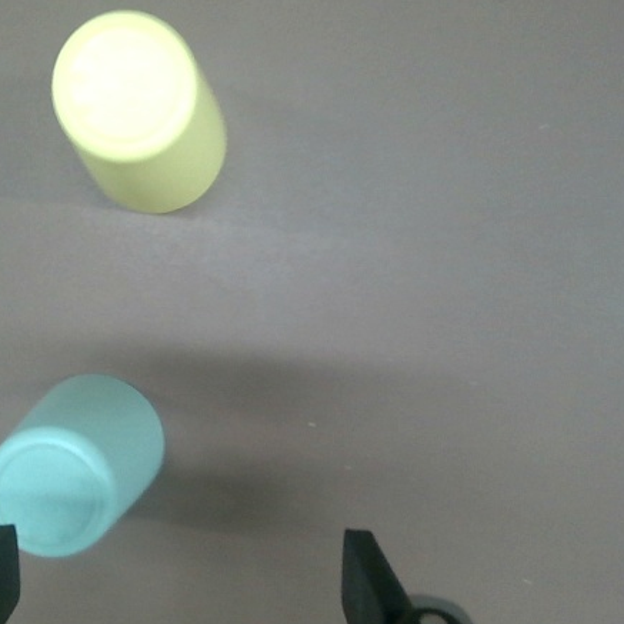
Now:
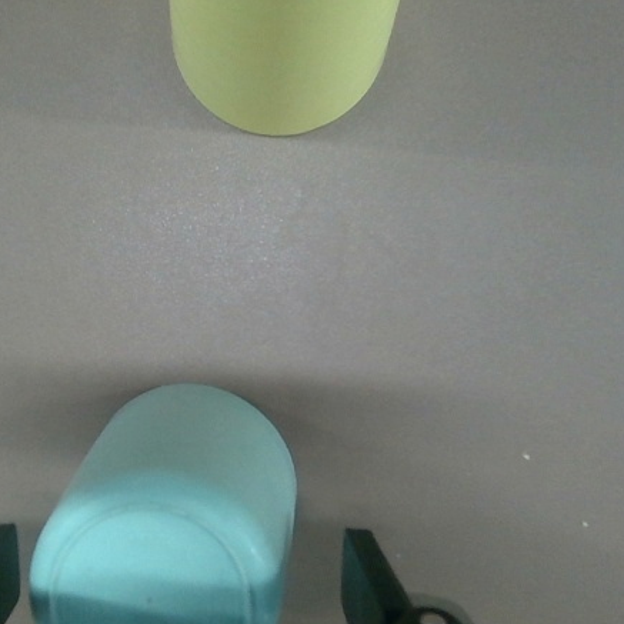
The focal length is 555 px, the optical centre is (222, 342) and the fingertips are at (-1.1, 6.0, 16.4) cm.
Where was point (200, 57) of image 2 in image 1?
[96, 175]
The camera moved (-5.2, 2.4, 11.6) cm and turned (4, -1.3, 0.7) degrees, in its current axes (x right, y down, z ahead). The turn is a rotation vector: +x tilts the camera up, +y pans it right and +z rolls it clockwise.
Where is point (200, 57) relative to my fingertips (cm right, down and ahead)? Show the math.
Same point in image 1: (96, 175)
Lens distortion: small
Without the rotation = (96, 175) rotated by (-4, 1.3, -0.7) degrees = (110, 219)
Parallax in y = 219 − 57 = 162 px
Pixels from centre = 219 − 342 = -123 px
Depth = (focal length × move down − pixels from centre × move ahead) / parallax = (555 × 2.4 − (-123) × 11.6) / 162 = (1332 − (-1426.8)) / 162 = 2758.8 / 162 = 17.0 cm
Right of the camera = (x − centre x) × depth / focal length = (200 − 222) × 17.0 / 555 = -0.7 cm
Down from the camera = (y − centre y) × depth / focal length = (57 − 342) × 17.0 / 555 = -8.7 cm
From the fingertips = (right, down, depth) − fingertips = (-0.7, -8.7, 17.0) − (-1.1, 6.0, 16.4) = (0.4, -14.7, 0.6) cm
Between the fingers? no
